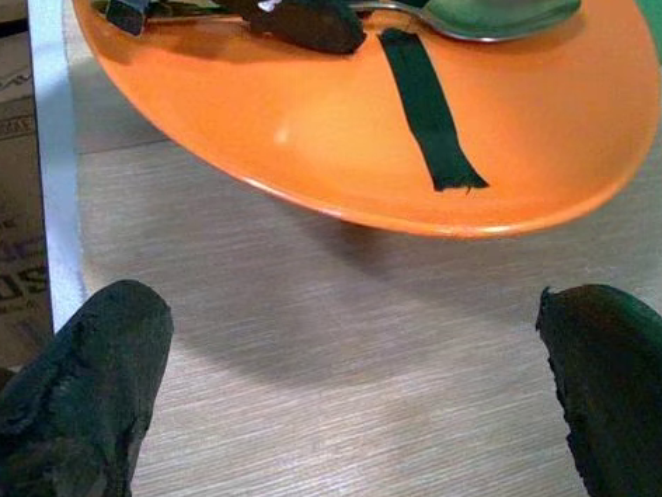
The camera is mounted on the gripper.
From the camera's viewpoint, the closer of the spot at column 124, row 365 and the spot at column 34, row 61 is the spot at column 124, row 365.
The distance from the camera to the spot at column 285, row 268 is 225 mm.
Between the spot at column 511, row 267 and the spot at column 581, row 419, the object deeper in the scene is the spot at column 511, row 267.
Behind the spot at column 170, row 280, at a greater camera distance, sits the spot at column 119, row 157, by 35 mm.
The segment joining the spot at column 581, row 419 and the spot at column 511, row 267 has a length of 150 mm.
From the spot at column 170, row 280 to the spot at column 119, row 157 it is 72 mm.
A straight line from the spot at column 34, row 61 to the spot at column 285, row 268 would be 187 mm long.
